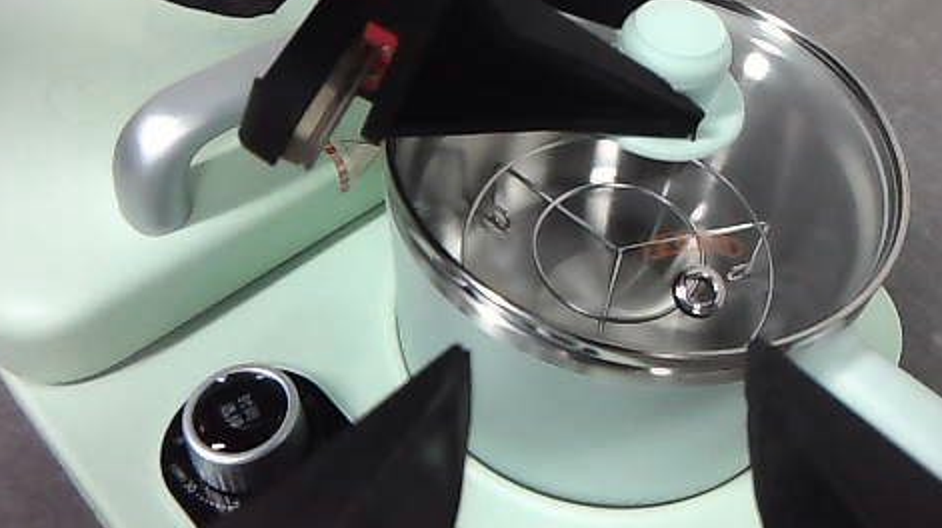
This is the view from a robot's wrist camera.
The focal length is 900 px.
If the end effector travels 7.9 centimetres straight along where it's pointed, does it stop short of the lid @ (619,259)?
=> Yes.
If the end effector travels 20 centimetres straight along where it's pointed, does it stop short of the knob @ (241,421)?
=> No.
Sideways move to line up with the lid @ (619,259), please.
=> Right: 0.4 centimetres.
Exercise: find the lateral displacement from the fingertips to the knob @ (241,421).
=> Left: 10.8 centimetres.
